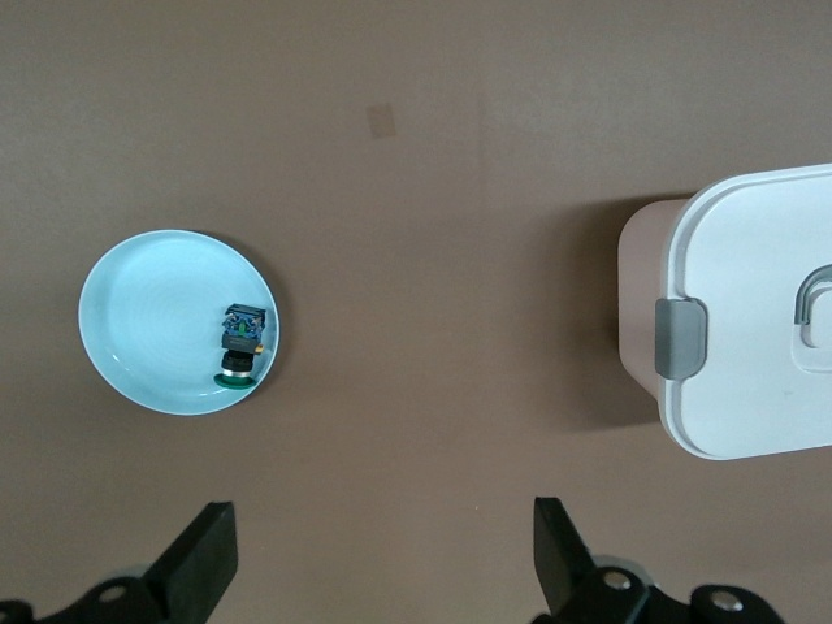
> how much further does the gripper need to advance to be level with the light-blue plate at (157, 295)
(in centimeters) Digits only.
32.8
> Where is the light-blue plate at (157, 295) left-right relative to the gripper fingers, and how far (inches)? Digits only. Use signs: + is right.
-9.6
